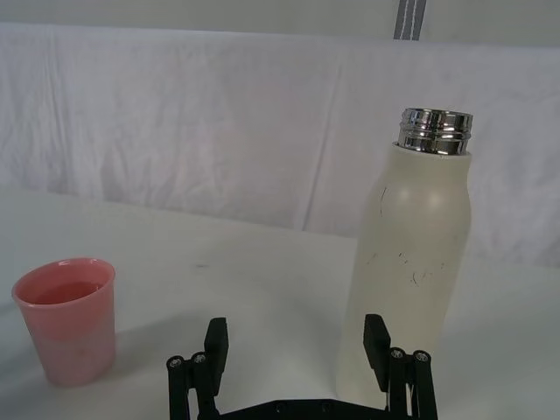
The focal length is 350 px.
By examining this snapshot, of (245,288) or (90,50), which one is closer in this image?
(245,288)

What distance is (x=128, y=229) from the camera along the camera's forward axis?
545mm

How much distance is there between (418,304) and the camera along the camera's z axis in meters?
0.214

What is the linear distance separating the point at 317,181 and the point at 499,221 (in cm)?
31.3

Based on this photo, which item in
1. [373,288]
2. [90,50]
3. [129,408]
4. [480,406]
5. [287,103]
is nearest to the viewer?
[373,288]

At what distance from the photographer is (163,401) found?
0.264 m

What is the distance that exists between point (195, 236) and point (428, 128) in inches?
16.42

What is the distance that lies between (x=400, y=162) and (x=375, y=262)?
0.062m

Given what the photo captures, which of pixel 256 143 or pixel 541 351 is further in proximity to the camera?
pixel 256 143

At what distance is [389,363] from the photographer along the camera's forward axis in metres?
0.148

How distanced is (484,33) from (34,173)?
0.977m

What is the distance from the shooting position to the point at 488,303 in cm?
41.8

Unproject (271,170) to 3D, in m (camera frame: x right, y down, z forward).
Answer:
(-0.021, -0.082, 0.624)

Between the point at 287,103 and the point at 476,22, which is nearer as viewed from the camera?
the point at 287,103

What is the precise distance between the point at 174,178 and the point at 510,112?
1.919 ft

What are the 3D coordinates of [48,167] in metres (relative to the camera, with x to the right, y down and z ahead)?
(-0.497, -0.102, 0.723)

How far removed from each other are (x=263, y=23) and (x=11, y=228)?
0.637 meters

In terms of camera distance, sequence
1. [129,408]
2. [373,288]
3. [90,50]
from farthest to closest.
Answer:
1. [90,50]
2. [129,408]
3. [373,288]

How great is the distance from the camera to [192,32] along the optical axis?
23.03 inches

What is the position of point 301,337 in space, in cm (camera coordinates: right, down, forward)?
(1.8, 12.1, 34.1)

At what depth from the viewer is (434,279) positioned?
20.7cm

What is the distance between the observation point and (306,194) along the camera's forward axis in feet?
2.049

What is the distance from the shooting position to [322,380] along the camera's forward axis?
293 millimetres
